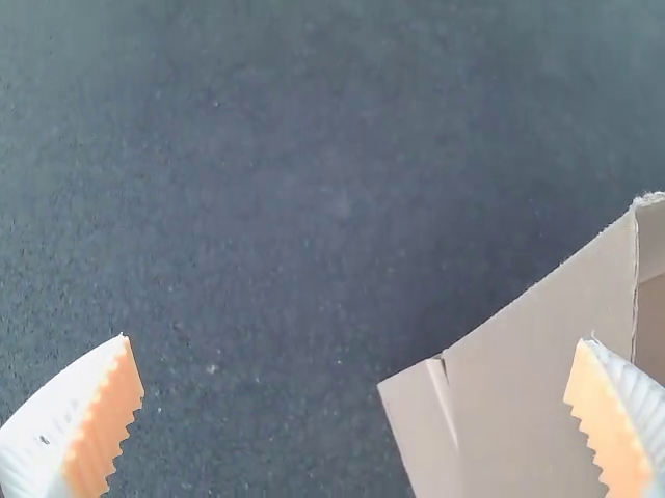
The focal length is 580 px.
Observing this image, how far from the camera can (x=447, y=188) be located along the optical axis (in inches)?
13.63

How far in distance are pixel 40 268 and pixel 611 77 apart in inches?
17.75

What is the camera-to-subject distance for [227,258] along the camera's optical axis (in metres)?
0.303

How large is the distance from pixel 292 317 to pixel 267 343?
0.064 feet

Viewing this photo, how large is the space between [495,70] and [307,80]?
14.1cm

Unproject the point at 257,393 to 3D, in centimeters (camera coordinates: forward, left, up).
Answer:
(28.2, 5.1, -6.9)

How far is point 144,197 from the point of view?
30.4 cm

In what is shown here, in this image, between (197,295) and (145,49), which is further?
(145,49)

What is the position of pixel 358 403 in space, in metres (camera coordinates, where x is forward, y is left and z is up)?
(0.292, 0.000, -0.075)

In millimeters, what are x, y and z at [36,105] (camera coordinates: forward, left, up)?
(309, 212, 102)

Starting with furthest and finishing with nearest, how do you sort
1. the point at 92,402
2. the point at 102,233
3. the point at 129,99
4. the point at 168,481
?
the point at 129,99 > the point at 102,233 > the point at 168,481 > the point at 92,402

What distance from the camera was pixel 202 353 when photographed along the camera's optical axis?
0.929 ft

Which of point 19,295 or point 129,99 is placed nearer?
point 19,295

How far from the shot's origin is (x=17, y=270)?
0.273 m

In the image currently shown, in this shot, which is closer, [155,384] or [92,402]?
[92,402]

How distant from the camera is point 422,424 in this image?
255 mm

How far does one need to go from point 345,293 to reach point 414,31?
0.676 feet

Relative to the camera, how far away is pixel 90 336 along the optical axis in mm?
272

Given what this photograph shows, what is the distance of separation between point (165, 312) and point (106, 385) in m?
0.188

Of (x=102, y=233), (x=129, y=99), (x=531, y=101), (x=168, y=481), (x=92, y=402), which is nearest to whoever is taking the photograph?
(x=92, y=402)

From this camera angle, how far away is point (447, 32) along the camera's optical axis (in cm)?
39.5

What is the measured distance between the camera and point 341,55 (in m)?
0.366

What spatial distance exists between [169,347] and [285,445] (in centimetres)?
7.8
